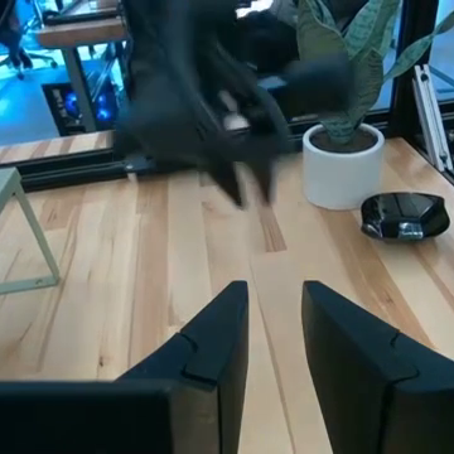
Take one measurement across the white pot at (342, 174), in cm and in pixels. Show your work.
Physical size: about 9.1 cm
Opposite edges: (303, 166), (381, 166)
Size in pixels = 381 - 303 = 78 px
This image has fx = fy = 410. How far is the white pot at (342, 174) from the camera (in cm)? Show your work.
Depth = focal length * physical size / size in pixels = 410 * 9.1 / 78 = 47.8 cm
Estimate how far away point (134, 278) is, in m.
0.44
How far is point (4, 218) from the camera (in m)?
0.55
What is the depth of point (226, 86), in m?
0.25
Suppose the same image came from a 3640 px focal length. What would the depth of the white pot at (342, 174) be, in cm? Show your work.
Depth = focal length * physical size / size in pixels = 3640 * 9.1 / 78 = 424.7 cm
